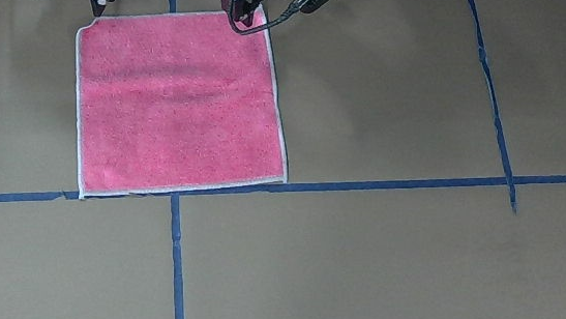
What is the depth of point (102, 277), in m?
0.79
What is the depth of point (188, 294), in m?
0.79
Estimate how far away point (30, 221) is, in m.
0.81
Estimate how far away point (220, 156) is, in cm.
84.8
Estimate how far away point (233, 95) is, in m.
0.88
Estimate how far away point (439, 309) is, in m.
0.79
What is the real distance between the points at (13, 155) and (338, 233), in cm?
39.1
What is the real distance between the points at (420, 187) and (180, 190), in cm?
28.4
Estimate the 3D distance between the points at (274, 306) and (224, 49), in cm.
32.2
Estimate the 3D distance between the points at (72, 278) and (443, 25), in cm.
56.8
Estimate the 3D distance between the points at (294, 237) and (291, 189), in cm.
5.8
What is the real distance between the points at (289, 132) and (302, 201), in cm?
8.8
